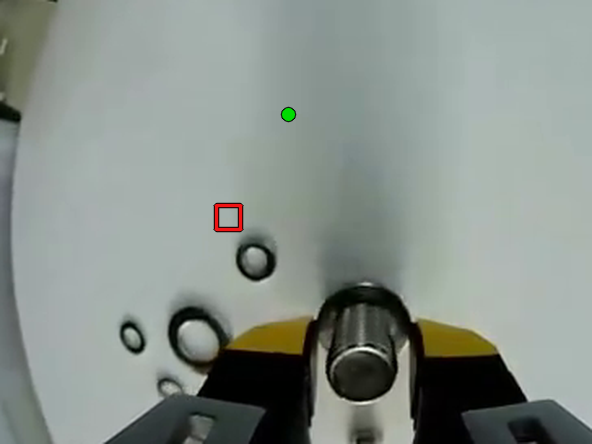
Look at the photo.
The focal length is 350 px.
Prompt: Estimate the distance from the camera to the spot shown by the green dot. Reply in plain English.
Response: Somewhere near 6.2 inches.

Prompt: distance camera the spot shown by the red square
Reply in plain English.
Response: 6.3 inches, roughly.

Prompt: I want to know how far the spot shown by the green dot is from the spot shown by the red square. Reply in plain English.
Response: I'd say 2.2 inches.

